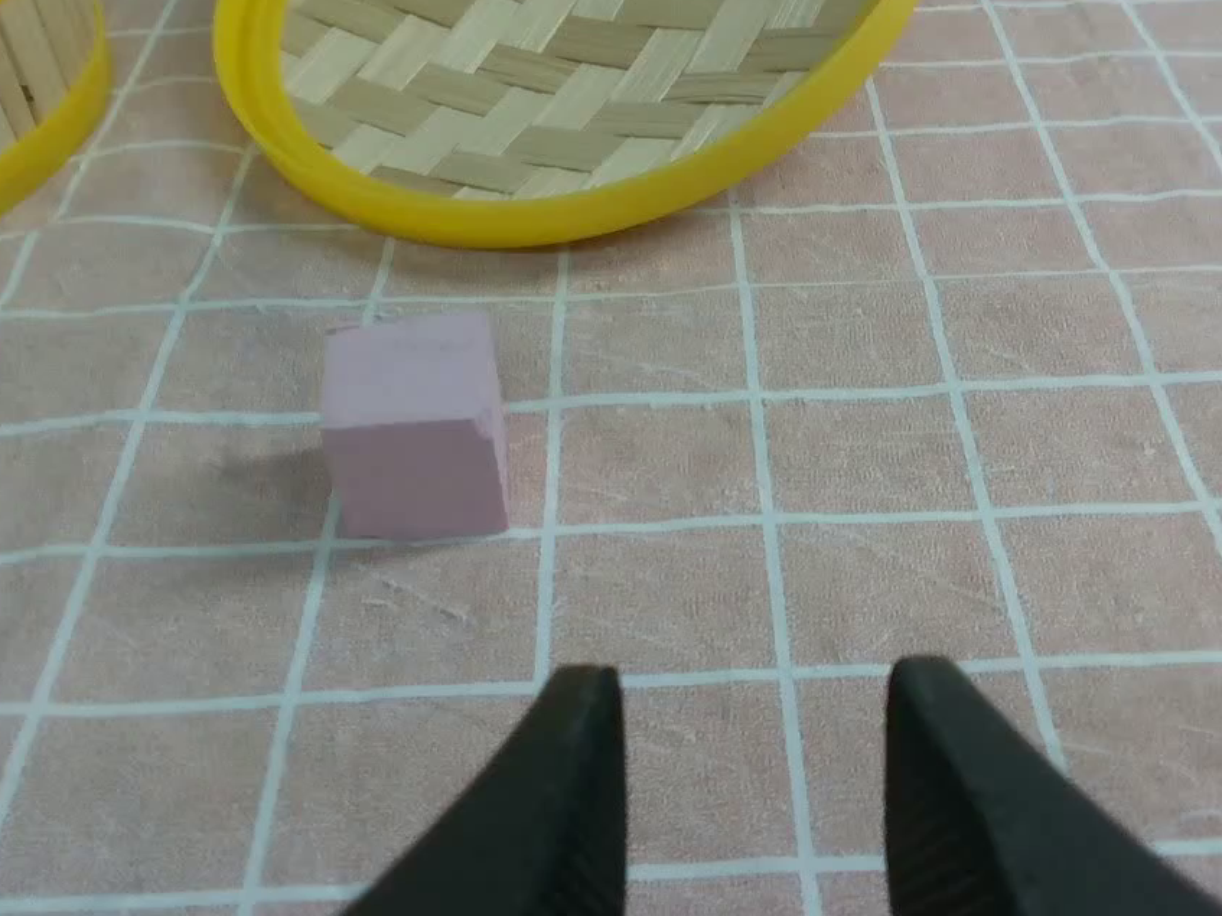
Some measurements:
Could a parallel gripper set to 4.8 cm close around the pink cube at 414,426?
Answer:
yes
